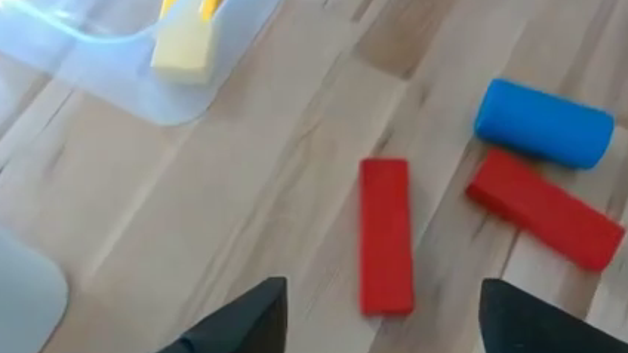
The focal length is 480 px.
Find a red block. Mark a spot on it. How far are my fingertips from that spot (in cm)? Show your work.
Where the fingertips would meet: pixel (392, 303), depth ≈ 11.0 cm
Red block: pixel (508, 187), depth ≈ 24.0 cm
Forward = object depth − fingertip depth = 24.0 − 11.0 = 13.0 cm
Right of the fingertips ≈ 7.0 cm
Down from the fingertips ≈ -3.5 cm
Total distance = √(forward² + right² + down²) = √(13.0² + 7.0² + (-3.5)²) = 15.2 cm
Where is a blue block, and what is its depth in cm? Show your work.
Pixel: (530, 120)
Edge pixels: (482, 106), (608, 145)
Span in the image = √((608 − 482)² + (145 − 106)²) = 132 px
Physical span ≈ 6.4 cm
Distance = focal length × physical span ÷ span in the image = 480 × 6.4 ÷ 132 = 23.3 cm
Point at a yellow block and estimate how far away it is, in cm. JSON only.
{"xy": [185, 46], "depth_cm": 21.0}
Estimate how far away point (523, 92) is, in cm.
24.3
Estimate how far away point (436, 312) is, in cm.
23.3
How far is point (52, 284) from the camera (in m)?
0.215
